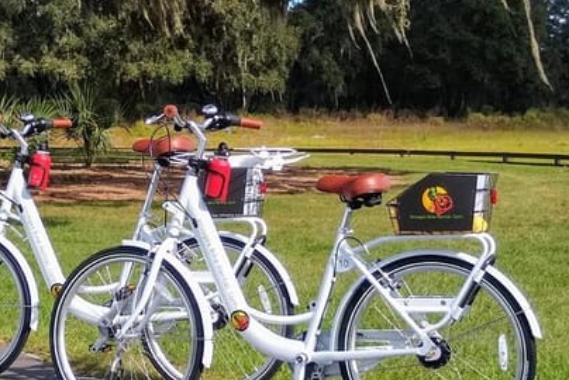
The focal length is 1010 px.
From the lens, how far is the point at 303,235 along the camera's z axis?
43.5ft

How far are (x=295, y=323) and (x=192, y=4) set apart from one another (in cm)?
2185

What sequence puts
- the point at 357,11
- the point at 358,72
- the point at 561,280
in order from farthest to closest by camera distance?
the point at 358,72 → the point at 357,11 → the point at 561,280

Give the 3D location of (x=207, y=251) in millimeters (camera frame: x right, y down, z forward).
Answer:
(-368, 294, 4836)

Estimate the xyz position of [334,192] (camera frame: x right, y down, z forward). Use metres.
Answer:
(0.23, 0.01, 4.70)

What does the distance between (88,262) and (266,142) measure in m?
42.6

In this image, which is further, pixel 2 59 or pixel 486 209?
pixel 2 59

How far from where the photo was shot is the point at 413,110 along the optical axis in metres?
76.7

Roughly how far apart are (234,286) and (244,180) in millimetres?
595

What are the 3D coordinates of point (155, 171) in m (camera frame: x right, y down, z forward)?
(-0.66, -0.10, 5.19)

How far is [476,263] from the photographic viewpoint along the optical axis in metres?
4.30

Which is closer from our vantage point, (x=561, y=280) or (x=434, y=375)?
(x=434, y=375)

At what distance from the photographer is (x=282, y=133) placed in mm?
56607

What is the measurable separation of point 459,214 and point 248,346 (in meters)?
1.89

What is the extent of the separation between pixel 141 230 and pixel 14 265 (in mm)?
725

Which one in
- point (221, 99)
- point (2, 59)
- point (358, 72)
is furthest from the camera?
point (358, 72)

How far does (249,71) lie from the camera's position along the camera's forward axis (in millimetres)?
55243

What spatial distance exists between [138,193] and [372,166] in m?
12.5

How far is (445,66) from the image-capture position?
75239mm

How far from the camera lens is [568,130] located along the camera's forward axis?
5481 cm

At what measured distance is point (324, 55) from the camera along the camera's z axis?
73.2 meters

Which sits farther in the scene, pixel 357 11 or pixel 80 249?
pixel 357 11

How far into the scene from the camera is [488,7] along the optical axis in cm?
7095
